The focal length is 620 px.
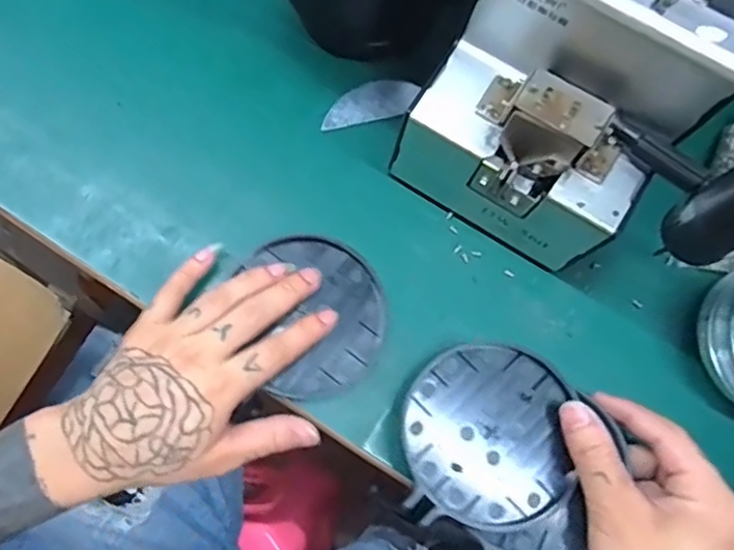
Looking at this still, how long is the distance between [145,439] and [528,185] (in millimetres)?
246

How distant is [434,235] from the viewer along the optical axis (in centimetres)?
40.8

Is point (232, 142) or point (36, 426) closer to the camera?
point (36, 426)

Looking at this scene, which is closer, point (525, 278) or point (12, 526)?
point (12, 526)

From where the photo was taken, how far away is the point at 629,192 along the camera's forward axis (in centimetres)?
33.8

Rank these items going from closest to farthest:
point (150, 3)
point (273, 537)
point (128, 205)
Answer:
point (128, 205) < point (150, 3) < point (273, 537)

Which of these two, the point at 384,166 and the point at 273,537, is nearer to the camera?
the point at 384,166

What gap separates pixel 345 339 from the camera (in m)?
0.384

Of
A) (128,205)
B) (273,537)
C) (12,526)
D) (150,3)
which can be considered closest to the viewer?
(12,526)

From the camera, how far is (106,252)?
0.379 m

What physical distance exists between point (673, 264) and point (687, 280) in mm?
13

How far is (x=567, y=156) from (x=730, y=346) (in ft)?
0.487

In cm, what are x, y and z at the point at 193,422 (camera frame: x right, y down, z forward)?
(-9.5, 8.0, 32.6)

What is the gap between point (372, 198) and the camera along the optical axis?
40.9 centimetres

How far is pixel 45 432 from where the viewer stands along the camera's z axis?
31.3cm

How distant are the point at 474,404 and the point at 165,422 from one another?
6.81 inches

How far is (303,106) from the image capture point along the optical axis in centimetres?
42.2

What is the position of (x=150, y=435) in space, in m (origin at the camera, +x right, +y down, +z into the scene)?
(-0.117, 0.087, 0.320)

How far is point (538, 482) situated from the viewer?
35.4 cm

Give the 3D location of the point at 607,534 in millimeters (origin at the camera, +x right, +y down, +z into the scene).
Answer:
(117, 130, 321)

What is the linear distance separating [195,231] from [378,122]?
143mm

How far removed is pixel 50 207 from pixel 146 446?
0.577 feet

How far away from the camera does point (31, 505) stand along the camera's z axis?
0.991ft
